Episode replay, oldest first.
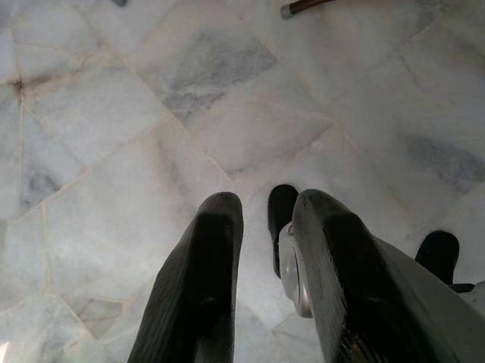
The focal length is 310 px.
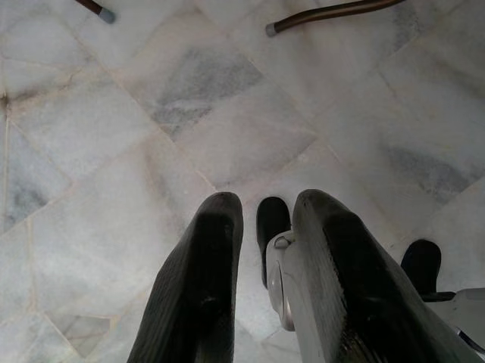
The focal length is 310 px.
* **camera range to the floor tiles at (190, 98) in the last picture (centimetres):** 69.1
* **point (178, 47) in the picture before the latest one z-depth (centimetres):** 68.9
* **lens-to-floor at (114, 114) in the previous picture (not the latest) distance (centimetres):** 69.5
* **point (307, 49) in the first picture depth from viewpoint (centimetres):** 66.4
